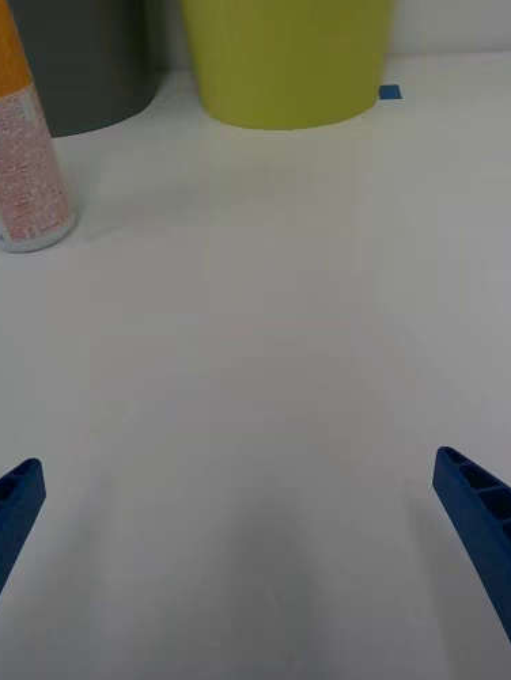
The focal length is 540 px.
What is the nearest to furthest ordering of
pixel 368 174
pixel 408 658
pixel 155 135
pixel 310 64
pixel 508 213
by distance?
pixel 408 658, pixel 508 213, pixel 368 174, pixel 310 64, pixel 155 135

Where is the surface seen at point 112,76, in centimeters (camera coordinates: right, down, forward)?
(-12.0, -22.0, 43.1)

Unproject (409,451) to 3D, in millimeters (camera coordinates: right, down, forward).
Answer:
(55, 40, 194)

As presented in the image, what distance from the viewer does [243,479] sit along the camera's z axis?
0.189 metres

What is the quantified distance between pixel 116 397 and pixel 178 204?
164 mm

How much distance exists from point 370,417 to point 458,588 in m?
0.066

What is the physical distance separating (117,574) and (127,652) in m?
0.023

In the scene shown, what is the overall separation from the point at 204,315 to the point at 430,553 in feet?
0.463

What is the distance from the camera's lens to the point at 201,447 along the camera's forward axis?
0.656 ft

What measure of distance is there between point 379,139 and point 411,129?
30mm

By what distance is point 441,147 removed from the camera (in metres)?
0.382

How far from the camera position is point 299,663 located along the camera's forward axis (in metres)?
0.147

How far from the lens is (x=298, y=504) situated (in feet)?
0.594

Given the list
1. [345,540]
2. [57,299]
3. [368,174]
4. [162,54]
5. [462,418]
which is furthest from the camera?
[162,54]

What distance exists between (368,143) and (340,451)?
278 millimetres

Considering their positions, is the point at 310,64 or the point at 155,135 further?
the point at 155,135

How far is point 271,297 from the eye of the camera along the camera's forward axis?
26.3 cm

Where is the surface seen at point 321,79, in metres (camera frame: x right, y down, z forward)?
(0.050, -0.198, 0.398)

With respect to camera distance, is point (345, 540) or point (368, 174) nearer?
point (345, 540)

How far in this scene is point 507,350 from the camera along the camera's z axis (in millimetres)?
228

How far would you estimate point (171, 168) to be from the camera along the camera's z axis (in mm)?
380

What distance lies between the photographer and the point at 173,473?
192mm

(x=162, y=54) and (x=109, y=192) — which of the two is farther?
(x=162, y=54)
